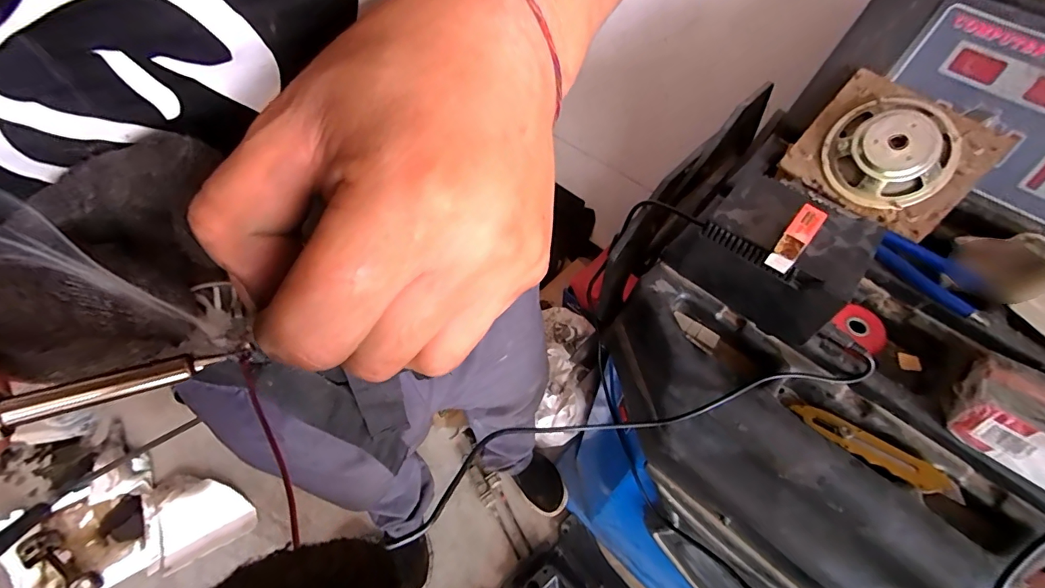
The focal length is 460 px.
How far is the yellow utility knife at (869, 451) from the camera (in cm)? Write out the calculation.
Edges: (791, 403), (964, 501)
Real size across the view: about 18.8 cm
Apparent size = sqrt((964 - 791)^2 + (501 - 403)^2) = 199 px
Depth = focal length * real size / apparent size = 460 * 18.8 / 199 = 43.5 cm
